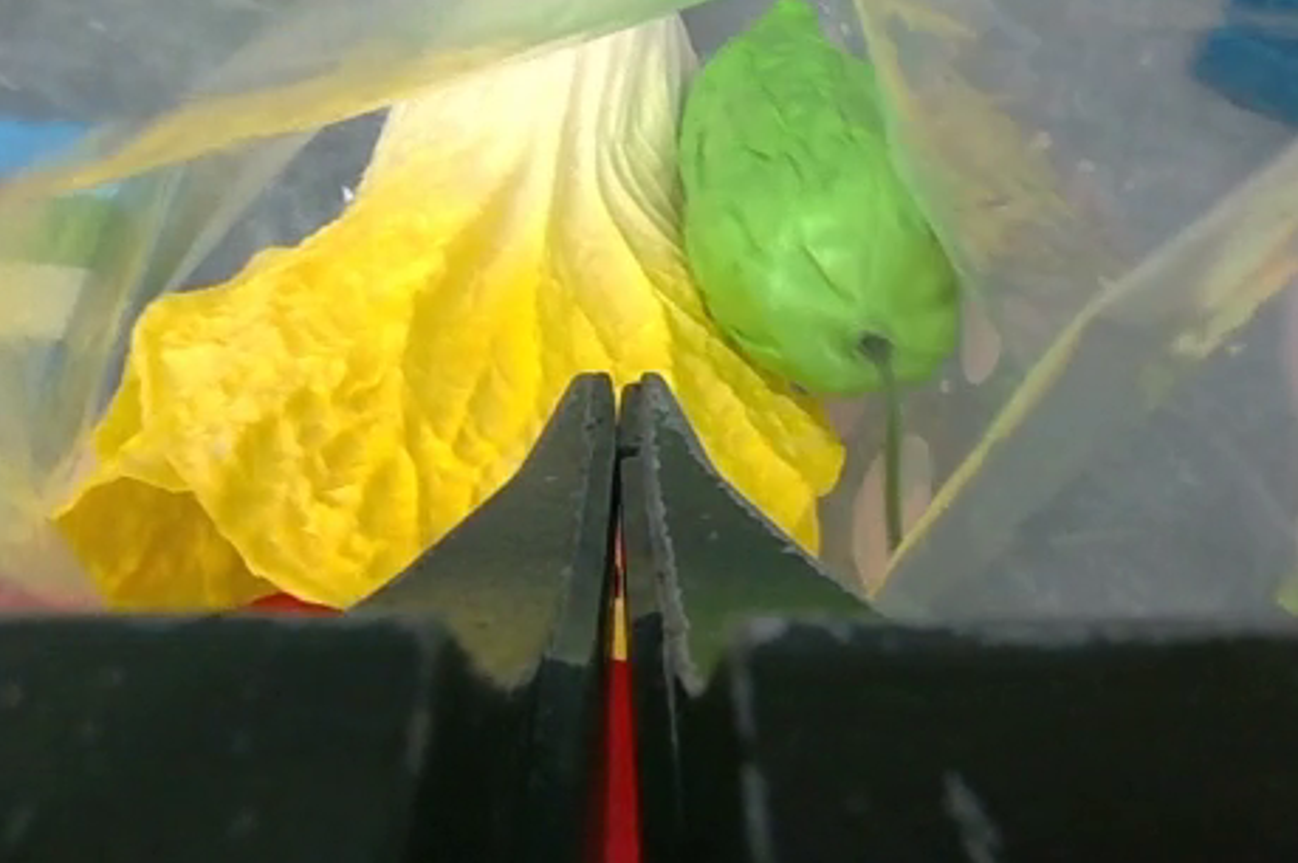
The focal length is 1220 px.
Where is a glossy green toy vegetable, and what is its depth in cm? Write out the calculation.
Pixel: (811, 218)
Opposite edges: (696, 290), (918, 198)
Size in pixels = sqrt((918 - 696)**2 + (290 - 198)**2) = 240 px
Real size ~ 3.9 cm
Distance = focal length * real size / size in pixels = 1220 * 3.9 / 240 = 19.8 cm
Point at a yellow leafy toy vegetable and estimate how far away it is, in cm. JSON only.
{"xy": [402, 359], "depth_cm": 18.0}
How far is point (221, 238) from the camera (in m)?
0.32
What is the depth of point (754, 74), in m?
0.22
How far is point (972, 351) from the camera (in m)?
0.30
